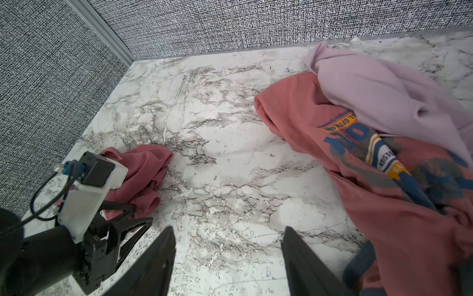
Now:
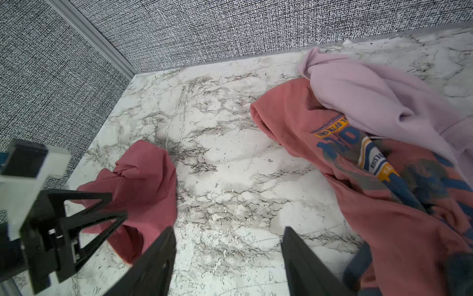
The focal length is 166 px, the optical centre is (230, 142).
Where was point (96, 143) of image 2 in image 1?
[90, 129]
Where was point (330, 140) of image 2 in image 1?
[338, 135]
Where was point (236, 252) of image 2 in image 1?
[234, 246]
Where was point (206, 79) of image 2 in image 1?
[208, 70]
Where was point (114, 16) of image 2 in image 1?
out of view
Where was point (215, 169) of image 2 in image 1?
[214, 162]
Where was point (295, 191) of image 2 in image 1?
[296, 187]
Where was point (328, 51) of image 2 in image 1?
[336, 47]
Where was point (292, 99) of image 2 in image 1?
[298, 93]
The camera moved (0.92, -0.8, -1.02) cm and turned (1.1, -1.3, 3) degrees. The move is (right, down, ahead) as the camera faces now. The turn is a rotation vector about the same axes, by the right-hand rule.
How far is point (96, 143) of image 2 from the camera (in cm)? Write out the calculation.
In image 1: (90, 129)
Lens distortion: small
Corrected for the turn = (90, 129) rotated by (-1.1, 1.3, -3) degrees = (96, 140)
Disparity in y = 140 − 143 = -3 px, too small to triangulate
Depth ≈ 58.8 cm
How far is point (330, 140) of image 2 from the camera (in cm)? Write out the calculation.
In image 1: (338, 135)
Lens distortion: small
Corrected for the turn = (338, 135) rotated by (-1.1, 1.3, -3) degrees = (343, 132)
Disparity in x = 343 − 330 = 13 px
Pixels from centre = 343 − 230 = 113 px
Depth = (focal length × move right − pixels from centre × move ahead) ÷ disparity = (166 × 0.92 − 113 × (-1.02)) ÷ 13 = (152.72 − (-115.26)) ÷ 13 = 267.98 ÷ 13 = 20.6 cm
